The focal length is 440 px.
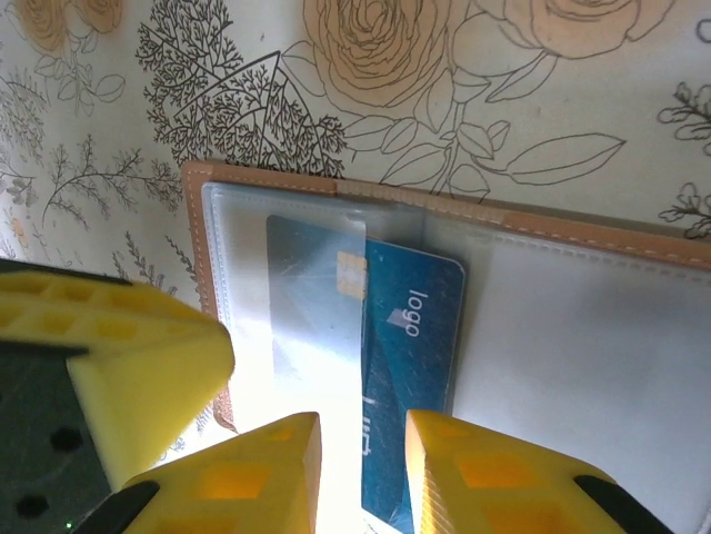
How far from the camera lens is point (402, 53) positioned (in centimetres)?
9.1

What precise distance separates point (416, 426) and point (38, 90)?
20.6 centimetres

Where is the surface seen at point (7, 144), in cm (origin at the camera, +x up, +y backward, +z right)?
(6.2, -21.6, -17.7)

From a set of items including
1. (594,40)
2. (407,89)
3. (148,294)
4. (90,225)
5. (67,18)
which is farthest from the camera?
(90,225)

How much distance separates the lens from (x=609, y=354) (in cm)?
8.5

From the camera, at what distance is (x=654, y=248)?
0.078 meters

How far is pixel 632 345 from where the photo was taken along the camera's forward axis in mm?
82

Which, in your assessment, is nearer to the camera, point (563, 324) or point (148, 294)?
point (563, 324)

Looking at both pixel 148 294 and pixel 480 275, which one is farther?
pixel 148 294

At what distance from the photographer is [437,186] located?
9.7cm

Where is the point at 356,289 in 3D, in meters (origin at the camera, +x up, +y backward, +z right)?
(-0.006, -0.114, -0.001)

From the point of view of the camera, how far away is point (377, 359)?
0.376ft

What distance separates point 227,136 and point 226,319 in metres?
0.065

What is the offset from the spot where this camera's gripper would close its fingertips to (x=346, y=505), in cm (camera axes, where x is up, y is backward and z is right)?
(-5.0, -6.2, -0.6)

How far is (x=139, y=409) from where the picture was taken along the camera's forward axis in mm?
95

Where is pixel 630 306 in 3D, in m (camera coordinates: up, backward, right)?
(-0.007, -0.081, 0.051)

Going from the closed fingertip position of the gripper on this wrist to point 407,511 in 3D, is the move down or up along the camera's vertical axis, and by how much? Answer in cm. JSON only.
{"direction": "down", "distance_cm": 3.6}

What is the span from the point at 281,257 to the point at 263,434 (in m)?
0.060

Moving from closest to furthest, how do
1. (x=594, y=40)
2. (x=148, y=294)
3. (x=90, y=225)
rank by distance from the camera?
1. (x=594, y=40)
2. (x=148, y=294)
3. (x=90, y=225)

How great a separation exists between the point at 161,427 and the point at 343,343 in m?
0.050

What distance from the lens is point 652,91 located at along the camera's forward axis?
7.1 cm

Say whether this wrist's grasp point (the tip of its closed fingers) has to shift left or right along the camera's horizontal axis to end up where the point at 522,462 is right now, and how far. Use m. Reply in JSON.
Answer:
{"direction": "right", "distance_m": 0.025}

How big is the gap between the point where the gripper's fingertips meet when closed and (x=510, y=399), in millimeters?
35

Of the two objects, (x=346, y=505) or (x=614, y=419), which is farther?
(x=346, y=505)

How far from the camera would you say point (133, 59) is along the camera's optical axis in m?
0.140

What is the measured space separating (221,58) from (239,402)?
12.2cm

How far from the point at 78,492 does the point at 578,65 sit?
0.429ft
